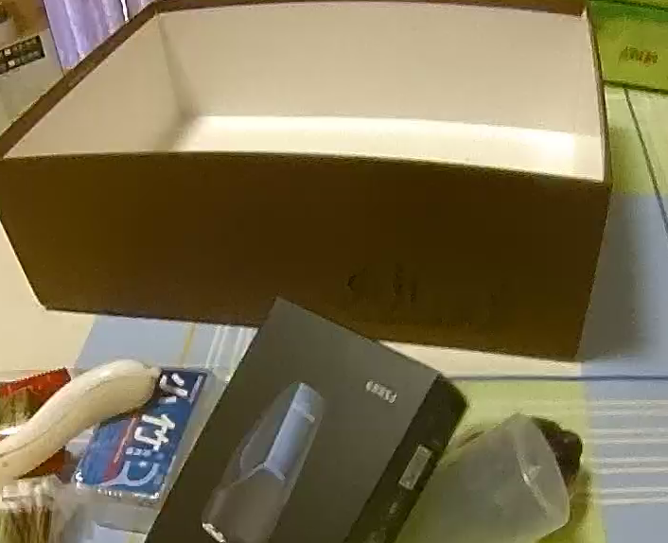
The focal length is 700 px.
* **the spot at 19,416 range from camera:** 35.0 centimeters
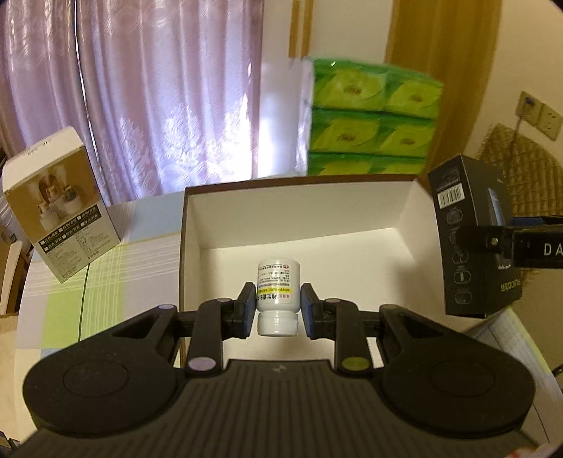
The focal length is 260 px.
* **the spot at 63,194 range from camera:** 25.8 centimeters
